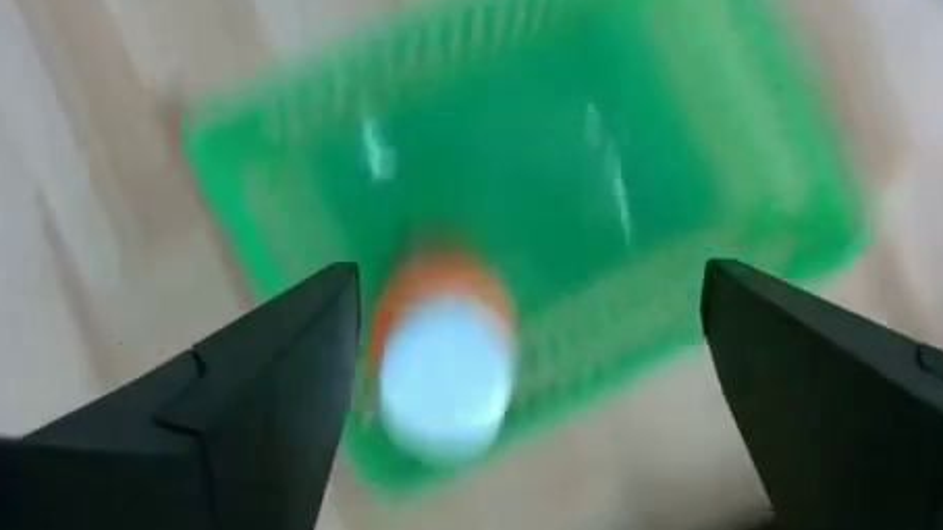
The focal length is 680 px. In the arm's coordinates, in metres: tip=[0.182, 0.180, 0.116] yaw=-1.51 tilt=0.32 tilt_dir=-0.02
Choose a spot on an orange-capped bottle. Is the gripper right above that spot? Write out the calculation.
Orange-capped bottle: at (443, 358)
Spot straight below the gripper: (502, 225)
Error right in the image ~ -0.018 m
Error up in the image ~ -0.017 m
Image right, in the arm's axes = (cos(yaw), sin(yaw)) = (cos(-1.51), sin(-1.51)) = (0.061, -0.998)
Image up, in the arm's axes = (-sin(yaw), cos(yaw)) = (0.998, 0.061)
Move = error right * image right + error up * image up = -0.018 * (0.061, -0.998) + (-0.017) * (0.998, 0.061) = (-0.018, 0.017) m
Target = tip + move = (0.182, 0.180) + (-0.018, 0.017) = (0.164, 0.197) m
Distance to move = sqrt((-0.018)**2 + 0.017**2) = 0.025 m
Lined up (within 0.02 m)? 0.025 >= 0.02, so no
